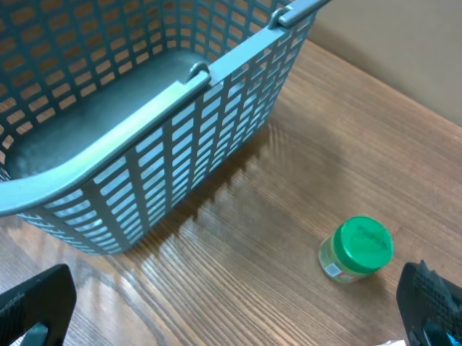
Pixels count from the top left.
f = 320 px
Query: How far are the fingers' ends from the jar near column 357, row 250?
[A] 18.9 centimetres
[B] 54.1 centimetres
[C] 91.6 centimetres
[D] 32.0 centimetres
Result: [D]
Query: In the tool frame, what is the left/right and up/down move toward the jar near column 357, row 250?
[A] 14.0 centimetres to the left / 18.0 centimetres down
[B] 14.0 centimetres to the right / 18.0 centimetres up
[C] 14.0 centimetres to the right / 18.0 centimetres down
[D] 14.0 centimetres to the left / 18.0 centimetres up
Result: [C]
